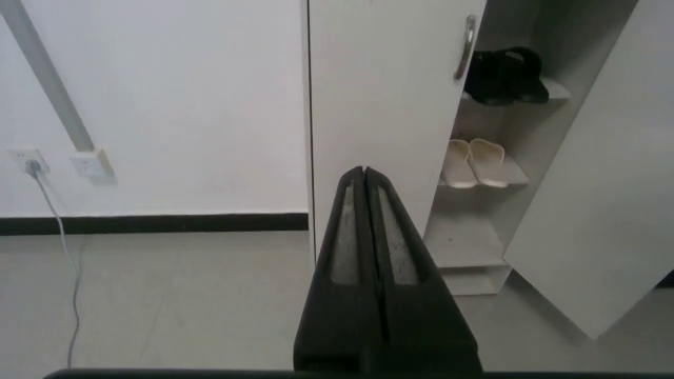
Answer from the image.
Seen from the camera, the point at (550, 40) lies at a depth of 584 mm.
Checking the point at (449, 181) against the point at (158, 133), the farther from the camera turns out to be the point at (158, 133).
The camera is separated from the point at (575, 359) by 705 mm.
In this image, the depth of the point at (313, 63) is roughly 415 mm.
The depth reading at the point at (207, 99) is 689 mm.
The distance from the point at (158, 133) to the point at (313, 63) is 469 mm.
